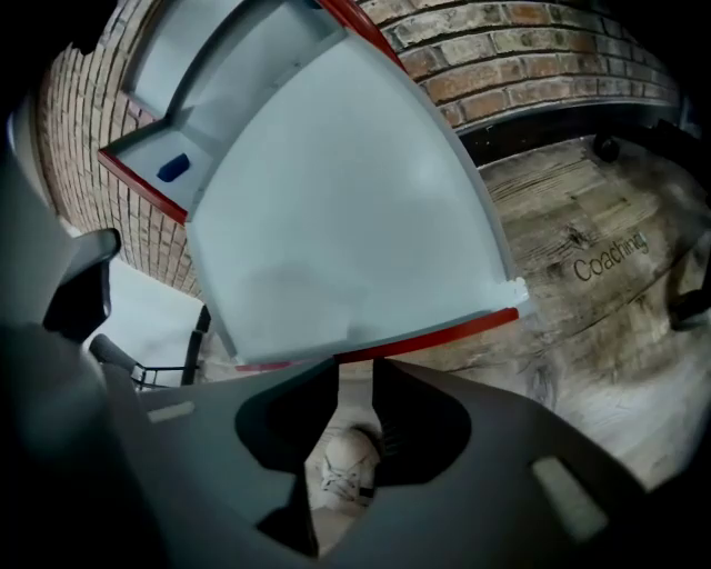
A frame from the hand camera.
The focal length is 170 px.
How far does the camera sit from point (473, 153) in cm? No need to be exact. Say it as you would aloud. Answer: twenty-eight centimetres
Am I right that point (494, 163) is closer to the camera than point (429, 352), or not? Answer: no
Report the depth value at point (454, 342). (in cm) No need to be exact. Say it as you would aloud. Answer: twenty-two centimetres
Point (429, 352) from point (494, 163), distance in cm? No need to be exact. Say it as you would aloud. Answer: forty-six centimetres
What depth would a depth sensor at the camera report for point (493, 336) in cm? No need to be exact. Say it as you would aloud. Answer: nineteen centimetres
